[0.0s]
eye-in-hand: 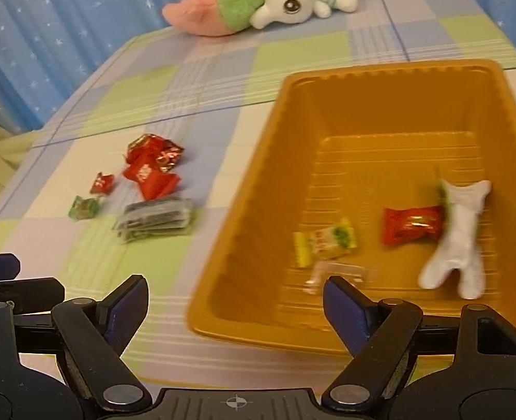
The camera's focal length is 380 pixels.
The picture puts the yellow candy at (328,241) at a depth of 288 millimeters.
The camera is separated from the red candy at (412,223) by 267 millimeters.
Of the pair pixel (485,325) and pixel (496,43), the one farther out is pixel (496,43).
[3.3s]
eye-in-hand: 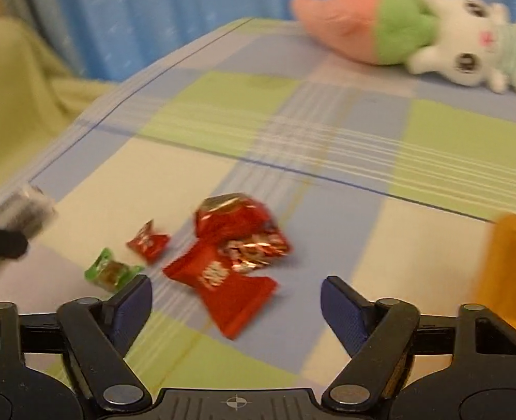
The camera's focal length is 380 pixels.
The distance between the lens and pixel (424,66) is 444 millimeters.
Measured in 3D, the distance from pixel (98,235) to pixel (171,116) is 196 millimeters.
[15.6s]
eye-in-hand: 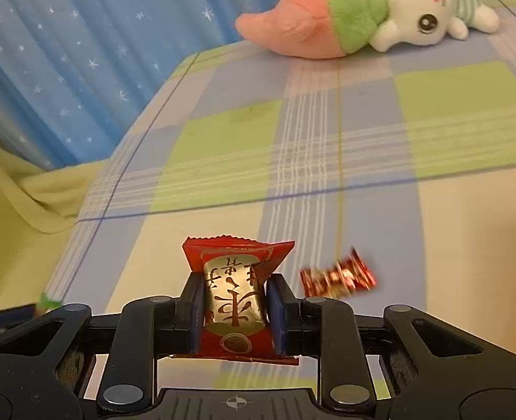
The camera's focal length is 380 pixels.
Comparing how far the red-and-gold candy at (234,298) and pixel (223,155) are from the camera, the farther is pixel (223,155).
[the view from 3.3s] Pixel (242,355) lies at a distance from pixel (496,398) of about 195 millimeters.
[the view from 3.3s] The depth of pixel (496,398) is 52 millimeters.
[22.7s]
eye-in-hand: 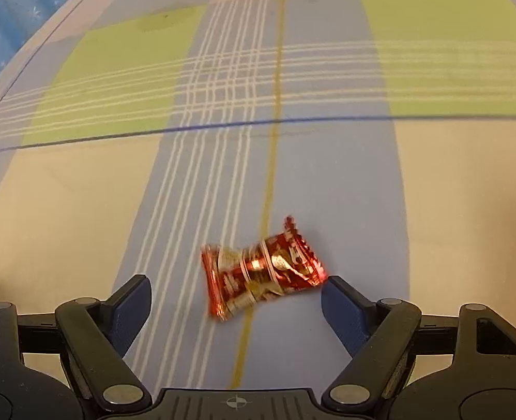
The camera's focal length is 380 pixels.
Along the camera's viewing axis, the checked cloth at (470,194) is 179 millimeters out.
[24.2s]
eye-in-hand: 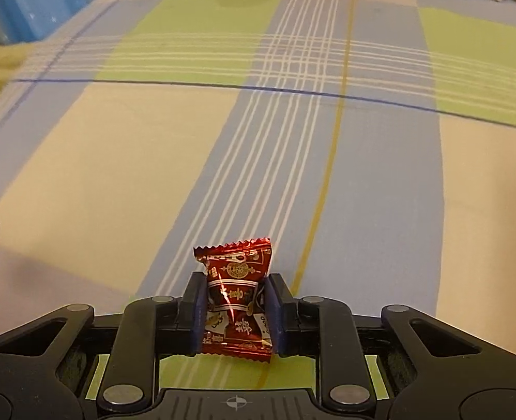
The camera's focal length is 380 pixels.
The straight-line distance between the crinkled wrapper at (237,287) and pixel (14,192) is 207 millimeters.
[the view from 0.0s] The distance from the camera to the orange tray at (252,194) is 276 millimeters.
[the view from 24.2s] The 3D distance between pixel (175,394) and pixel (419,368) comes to 44 millimeters.
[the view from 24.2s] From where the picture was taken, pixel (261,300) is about 138 millimeters away.
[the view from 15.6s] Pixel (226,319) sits 130 millimeters from the camera.
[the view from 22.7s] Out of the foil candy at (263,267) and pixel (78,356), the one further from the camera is the foil candy at (263,267).
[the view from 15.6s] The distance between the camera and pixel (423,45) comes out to 459 millimeters.
